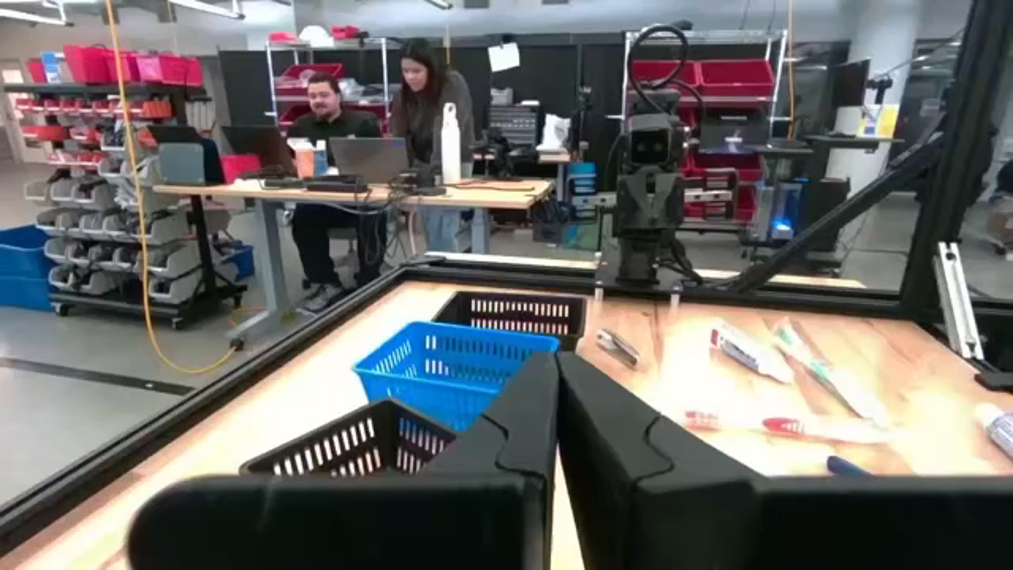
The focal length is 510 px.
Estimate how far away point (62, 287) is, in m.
2.872
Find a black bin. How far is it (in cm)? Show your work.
Pixel: (546, 315)
Edges: (441, 310), (583, 325)
Size in the image = sqrt((583 - 441)^2 + (325 - 310)^2) = 143 px
True size: about 16.0 cm
Distance = focal length * true size / size in the image = 510 * 16.0 / 143 = 57.1 cm
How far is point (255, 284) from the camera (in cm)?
321.9
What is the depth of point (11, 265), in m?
2.883
